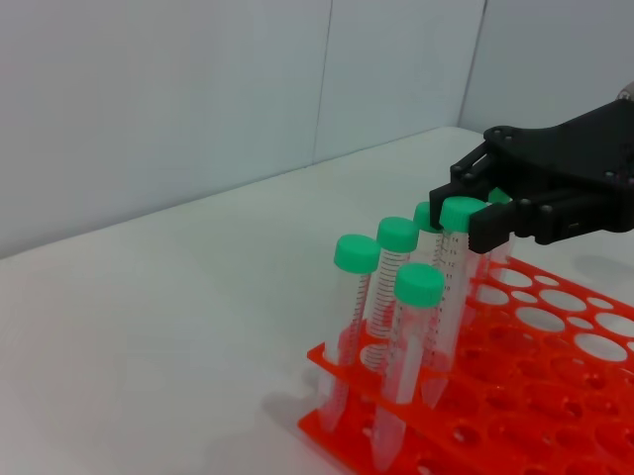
The surface at (254, 394) to the surface at (411, 298), how far? (in mm) No need to be exact.

141 mm.

Locate a rack and estimate the distance from the camera (mm). (Use "null" if it's out of view.)

(317, 356), 297 mm

How far are the surface at (564, 149) and the surface at (161, 109) from each other? (in mm) No need to be exact.

342 mm.

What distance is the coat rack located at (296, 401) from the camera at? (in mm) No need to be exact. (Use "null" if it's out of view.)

null

